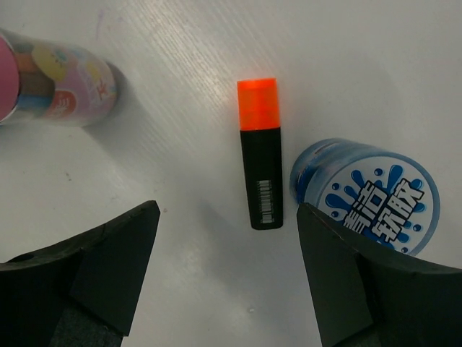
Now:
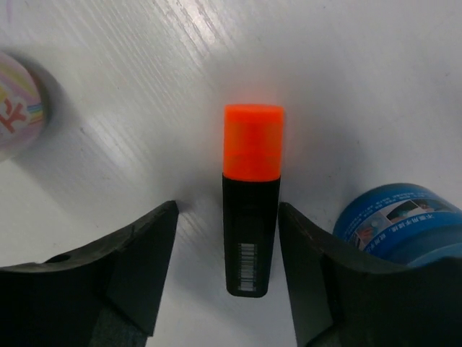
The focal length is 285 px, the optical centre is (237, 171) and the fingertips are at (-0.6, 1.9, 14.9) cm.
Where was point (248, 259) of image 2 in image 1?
[266, 194]
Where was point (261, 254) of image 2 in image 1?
[274, 185]
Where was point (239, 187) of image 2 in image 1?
[252, 135]
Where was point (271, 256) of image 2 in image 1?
[282, 187]
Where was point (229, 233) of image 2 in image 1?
[248, 175]
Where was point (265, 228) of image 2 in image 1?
[274, 162]
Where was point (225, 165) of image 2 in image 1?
[241, 121]
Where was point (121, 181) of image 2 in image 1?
[167, 143]
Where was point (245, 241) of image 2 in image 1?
[262, 178]
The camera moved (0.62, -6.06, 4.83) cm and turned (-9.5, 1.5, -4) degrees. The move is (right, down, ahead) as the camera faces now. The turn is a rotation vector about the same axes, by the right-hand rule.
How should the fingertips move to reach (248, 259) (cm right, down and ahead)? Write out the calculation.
Same point in image 1: (266, 194)
Lens distortion: small
With the camera's turn undone = (266, 194) rotated by (9.5, -1.5, 4) degrees = (258, 148)
Disparity in y = 148 - 259 = -111 px
Pixels from centre = 148 - 171 = -23 px
Depth = (focal length * move down - pixels from centre * move ahead) / disparity = (285 * (-6.06) - (-23) * 4.83) / (-111) = (-1727.1 - (-111.09)) / (-111) = -1616.01 / (-111) = 14.6 cm
Right of the camera = (x - centre x) * depth / focal length = (248 - 237) * 14.6 / 285 = 0.6 cm
Down from the camera = (y - centre y) * depth / focal length = (259 - 171) * 14.6 / 285 = 4.5 cm
From the fingertips = (right, down, depth) - fingertips = (0.6, 4.5, 14.6) - (-0.6, 1.9, 14.9) = (1.2, 2.6, -0.3) cm
Between the fingers? maybe
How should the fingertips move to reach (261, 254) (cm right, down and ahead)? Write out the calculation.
Same point in image 1: (274, 185)
Lens distortion: small
With the camera's turn undone = (274, 185) rotated by (9.5, -1.5, 4) degrees = (267, 140)
Disparity in y = 140 - 254 = -114 px
Pixels from centre = 140 - 171 = -31 px
Depth = (focal length * move down - pixels from centre * move ahead) / disparity = (285 * (-6.06) - (-31) * 4.83) / (-114) = (-1727.1 - (-149.73)) / (-114) = -1577.37 / (-114) = 13.8 cm
Right of the camera = (x - centre x) * depth / focal length = (261 - 237) * 13.8 / 285 = 1.2 cm
Down from the camera = (y - centre y) * depth / focal length = (254 - 171) * 13.8 / 285 = 4.0 cm
From the fingertips = (right, down, depth) - fingertips = (1.2, 4.0, 13.8) - (-0.6, 1.9, 14.9) = (1.8, 2.1, -1.1) cm
Between the fingers? yes
